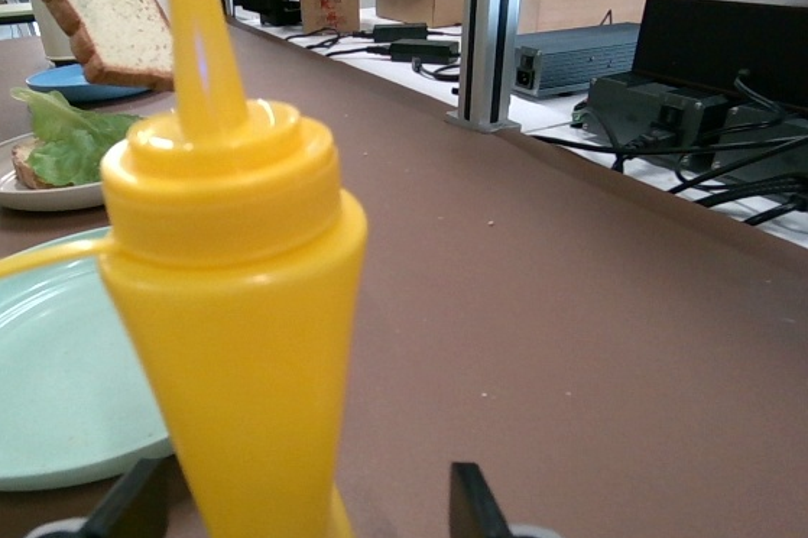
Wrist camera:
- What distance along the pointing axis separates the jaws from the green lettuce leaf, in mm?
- 318 mm
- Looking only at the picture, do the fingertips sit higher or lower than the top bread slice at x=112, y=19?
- lower
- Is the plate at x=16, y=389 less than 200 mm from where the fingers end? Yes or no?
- yes
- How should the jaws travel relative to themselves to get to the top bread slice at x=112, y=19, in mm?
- left 170 mm, then up 226 mm, then forward 295 mm
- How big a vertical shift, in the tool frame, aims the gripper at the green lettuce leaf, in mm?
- up 140 mm
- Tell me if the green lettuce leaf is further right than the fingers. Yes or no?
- no
